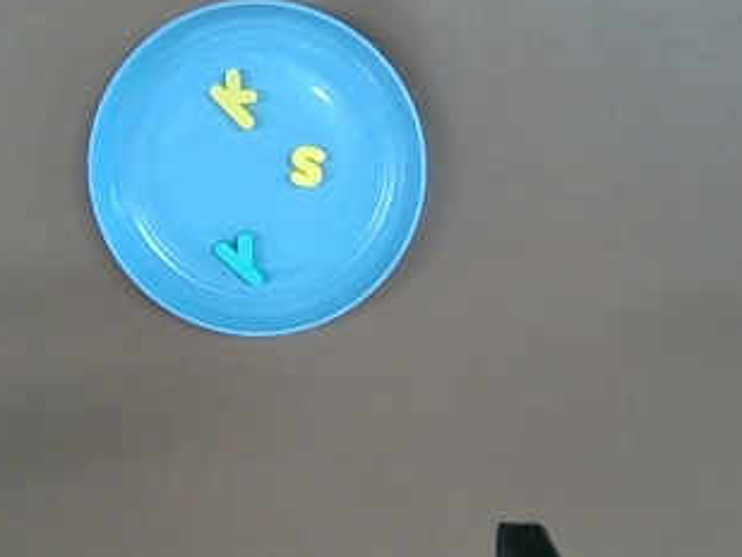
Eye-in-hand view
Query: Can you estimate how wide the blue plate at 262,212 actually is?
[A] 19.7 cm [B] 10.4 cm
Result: A
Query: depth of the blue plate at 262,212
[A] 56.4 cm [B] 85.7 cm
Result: A
